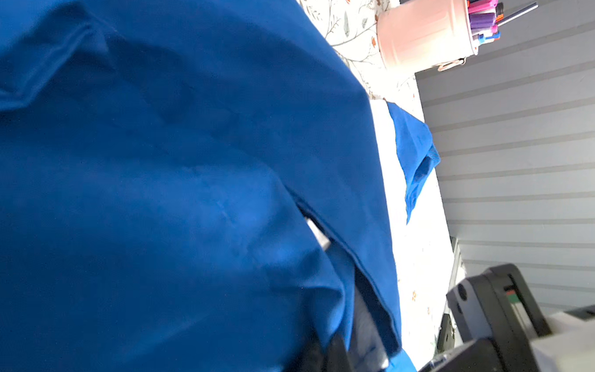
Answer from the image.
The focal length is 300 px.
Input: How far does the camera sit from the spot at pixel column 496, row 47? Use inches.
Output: 19.8 inches
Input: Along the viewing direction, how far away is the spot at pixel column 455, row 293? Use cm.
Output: 14.5 centimetres
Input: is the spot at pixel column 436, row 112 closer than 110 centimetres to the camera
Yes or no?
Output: yes
